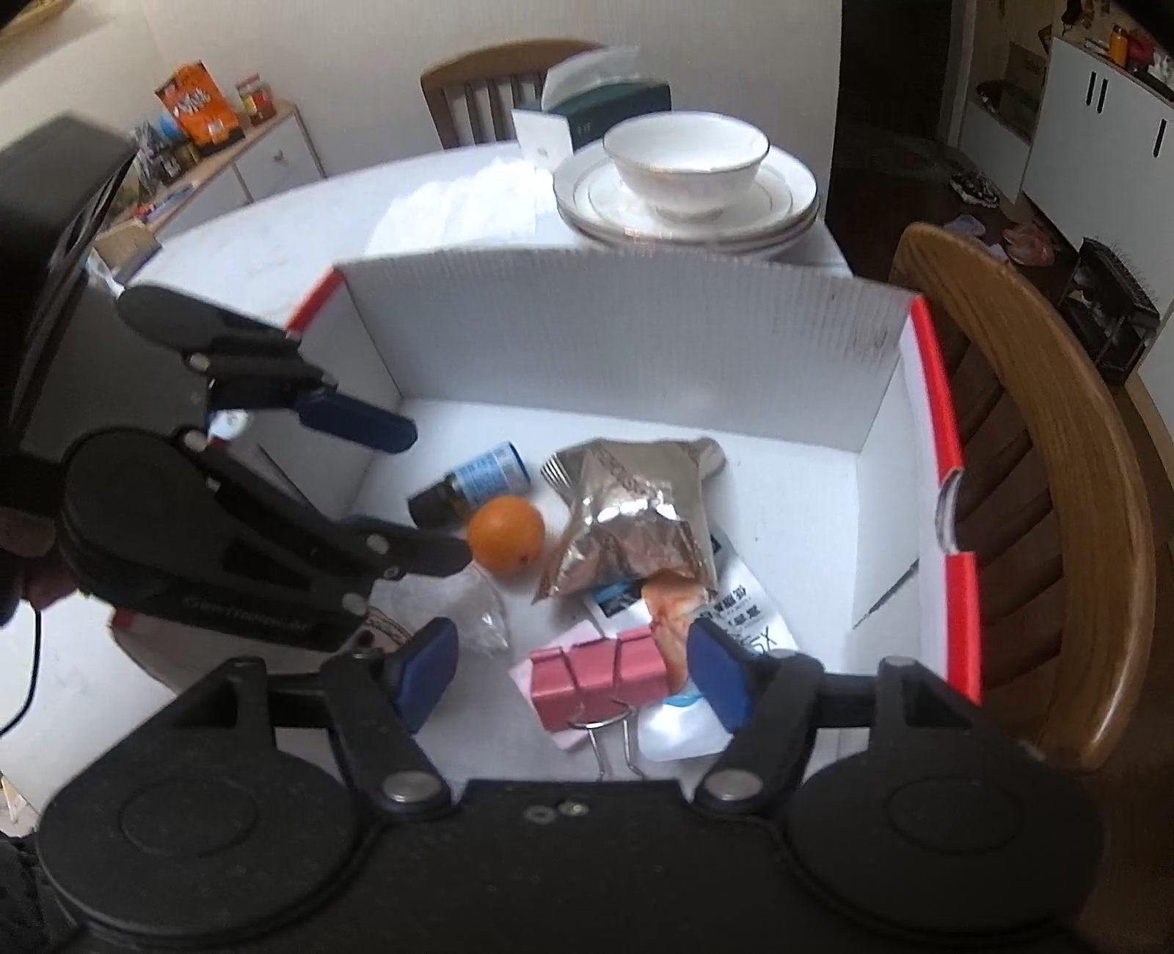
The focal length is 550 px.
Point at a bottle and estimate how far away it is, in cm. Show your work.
Pixel: (491, 475)
Edges: (411, 517), (523, 463)
Span in pixels = √((523 - 411)² + (517 - 463)²) = 124 px
Physical span ≈ 6.1 cm
Distance from the camera = focal length × physical span / span in pixels = 550 × 6.1 / 124 = 27.1 cm
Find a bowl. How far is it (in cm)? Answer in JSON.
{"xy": [654, 150], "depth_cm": 34.2}
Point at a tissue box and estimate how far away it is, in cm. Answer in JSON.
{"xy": [548, 137], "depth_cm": 43.8}
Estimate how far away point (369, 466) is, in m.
0.31
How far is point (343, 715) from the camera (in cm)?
7.0
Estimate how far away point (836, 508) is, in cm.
25.1
